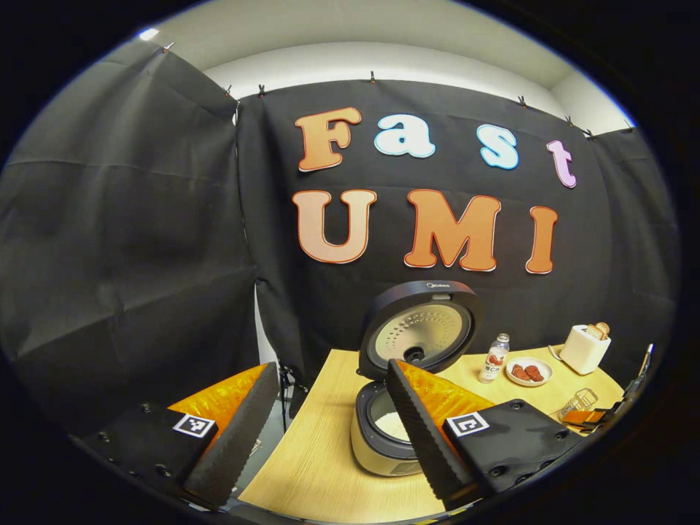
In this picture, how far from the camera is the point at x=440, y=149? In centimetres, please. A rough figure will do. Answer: The camera depth at the point at x=440, y=149 is 73 cm.
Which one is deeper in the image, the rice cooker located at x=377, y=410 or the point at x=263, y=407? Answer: Seen from the camera, of the point at x=263, y=407 and the rice cooker located at x=377, y=410 the further one is the rice cooker located at x=377, y=410.
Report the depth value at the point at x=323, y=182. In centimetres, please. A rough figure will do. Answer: From the lens, the point at x=323, y=182 is about 85 cm away.
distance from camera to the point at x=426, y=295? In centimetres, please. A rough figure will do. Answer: The depth of the point at x=426, y=295 is 34 cm.
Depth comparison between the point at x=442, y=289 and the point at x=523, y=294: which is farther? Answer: Comparing how far the point at x=442, y=289 and the point at x=523, y=294 are from the camera, the farther is the point at x=523, y=294.
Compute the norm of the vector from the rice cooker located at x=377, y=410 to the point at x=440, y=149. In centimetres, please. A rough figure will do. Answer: The 3D distance between the rice cooker located at x=377, y=410 and the point at x=440, y=149 comes to 92 cm.
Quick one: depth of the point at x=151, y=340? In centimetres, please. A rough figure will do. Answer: The point at x=151, y=340 appears at a camera distance of 42 cm.
